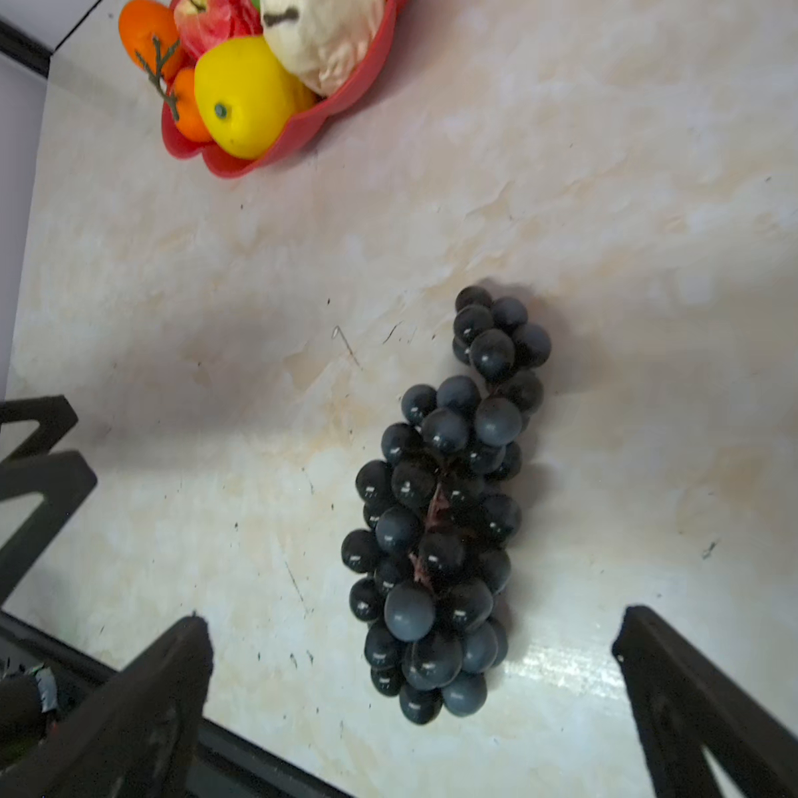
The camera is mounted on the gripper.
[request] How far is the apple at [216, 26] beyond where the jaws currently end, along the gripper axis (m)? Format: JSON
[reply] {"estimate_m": 0.290}
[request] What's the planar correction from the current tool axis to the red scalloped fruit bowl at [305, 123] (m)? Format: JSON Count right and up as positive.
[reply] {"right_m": -0.065, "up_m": 0.098}
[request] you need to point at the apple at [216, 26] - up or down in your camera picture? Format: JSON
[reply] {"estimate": "up"}
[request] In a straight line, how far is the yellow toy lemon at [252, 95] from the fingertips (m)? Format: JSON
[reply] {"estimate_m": 0.266}
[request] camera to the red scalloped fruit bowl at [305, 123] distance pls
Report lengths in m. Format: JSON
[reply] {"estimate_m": 0.254}
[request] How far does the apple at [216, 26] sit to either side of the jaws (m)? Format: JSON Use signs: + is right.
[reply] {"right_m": -0.131}
